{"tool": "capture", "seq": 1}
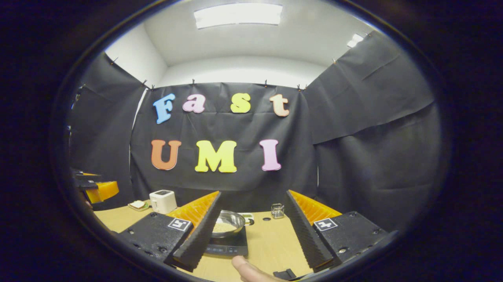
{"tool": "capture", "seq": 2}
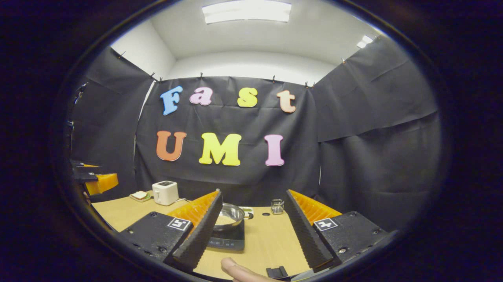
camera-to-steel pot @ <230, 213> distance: 0.6 m
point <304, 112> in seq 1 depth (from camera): 1.2 m
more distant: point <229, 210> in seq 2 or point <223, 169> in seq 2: Point <223, 169> in seq 2
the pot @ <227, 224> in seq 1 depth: 0.5 m
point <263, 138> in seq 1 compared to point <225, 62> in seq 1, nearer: Point <263, 138> in seq 1
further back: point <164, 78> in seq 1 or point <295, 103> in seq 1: Point <164, 78> in seq 1
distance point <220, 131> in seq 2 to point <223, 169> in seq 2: 0.4 m
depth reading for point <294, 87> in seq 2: 1.3 m
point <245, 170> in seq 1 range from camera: 1.0 m
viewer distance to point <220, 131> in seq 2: 1.1 m
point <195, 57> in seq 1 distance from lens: 1.9 m
